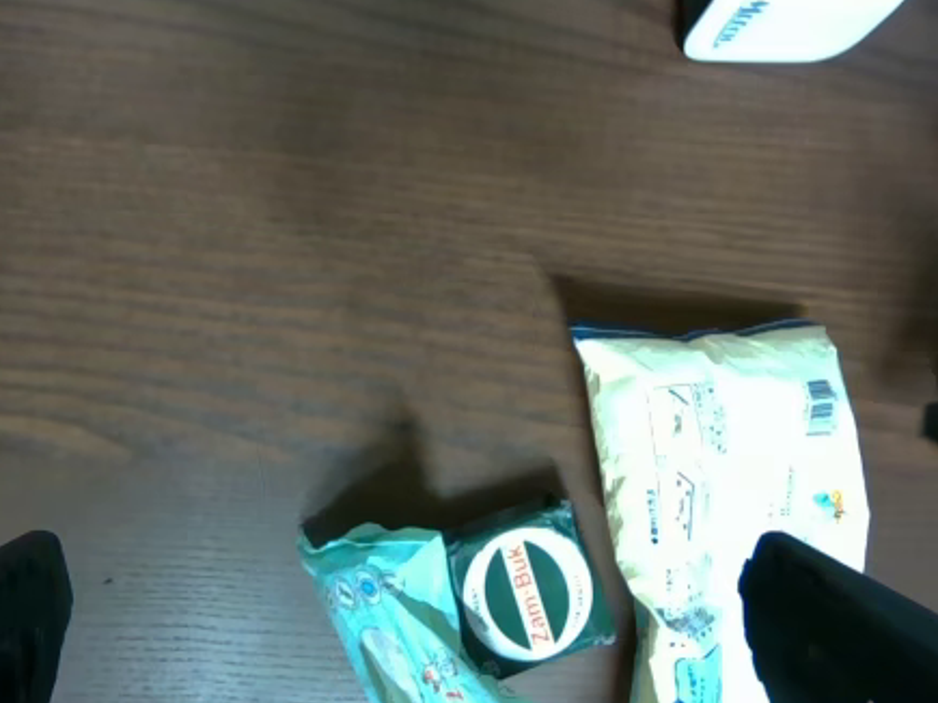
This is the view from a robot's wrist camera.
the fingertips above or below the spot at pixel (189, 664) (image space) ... Above.
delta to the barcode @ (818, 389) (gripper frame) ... 7 inches to the right, 3 inches down, 7 inches forward.
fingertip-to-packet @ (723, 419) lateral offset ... 5 inches to the right.
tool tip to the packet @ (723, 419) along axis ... 6 inches.
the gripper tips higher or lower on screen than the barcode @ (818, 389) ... Lower.
